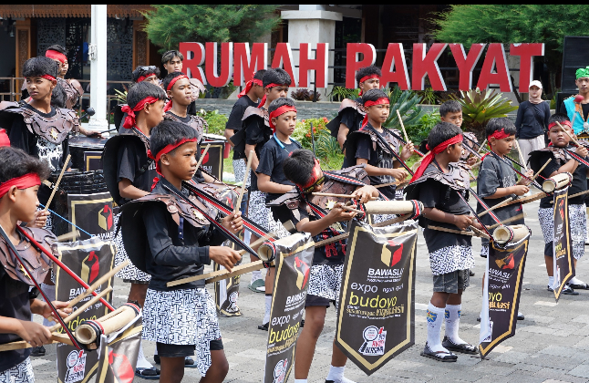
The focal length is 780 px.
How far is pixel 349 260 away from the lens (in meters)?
4.69

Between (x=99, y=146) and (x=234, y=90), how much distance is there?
16445 millimetres

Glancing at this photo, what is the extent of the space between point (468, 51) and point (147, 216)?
1739 cm

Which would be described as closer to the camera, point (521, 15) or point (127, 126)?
point (127, 126)

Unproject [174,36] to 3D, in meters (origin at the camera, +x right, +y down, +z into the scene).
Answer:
(-3.61, -4.65, 23.39)

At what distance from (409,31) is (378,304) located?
20188 millimetres

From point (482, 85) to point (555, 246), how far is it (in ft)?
38.6

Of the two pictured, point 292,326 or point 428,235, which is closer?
point 292,326

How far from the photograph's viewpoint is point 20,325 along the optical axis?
3.22 m

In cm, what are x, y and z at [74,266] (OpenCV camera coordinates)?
(-143, 49, 504)

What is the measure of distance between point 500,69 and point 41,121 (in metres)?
14.0

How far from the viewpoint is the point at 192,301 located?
4.05 meters

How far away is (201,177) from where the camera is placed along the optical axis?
551 centimetres

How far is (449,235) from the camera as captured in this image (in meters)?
5.75

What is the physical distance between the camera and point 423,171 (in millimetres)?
5789

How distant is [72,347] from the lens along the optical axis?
468 cm

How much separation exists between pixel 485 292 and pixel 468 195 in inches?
33.3

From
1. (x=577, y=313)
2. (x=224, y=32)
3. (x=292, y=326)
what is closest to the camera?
(x=292, y=326)

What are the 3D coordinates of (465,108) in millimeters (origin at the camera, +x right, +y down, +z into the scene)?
(3741, -1806, 17016)

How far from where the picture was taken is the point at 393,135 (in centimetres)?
726

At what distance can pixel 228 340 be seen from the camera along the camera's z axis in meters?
6.16

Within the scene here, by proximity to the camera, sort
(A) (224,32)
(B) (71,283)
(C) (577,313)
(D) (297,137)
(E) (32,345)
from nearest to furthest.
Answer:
1. (E) (32,345)
2. (B) (71,283)
3. (C) (577,313)
4. (D) (297,137)
5. (A) (224,32)

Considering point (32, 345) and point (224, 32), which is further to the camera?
point (224, 32)
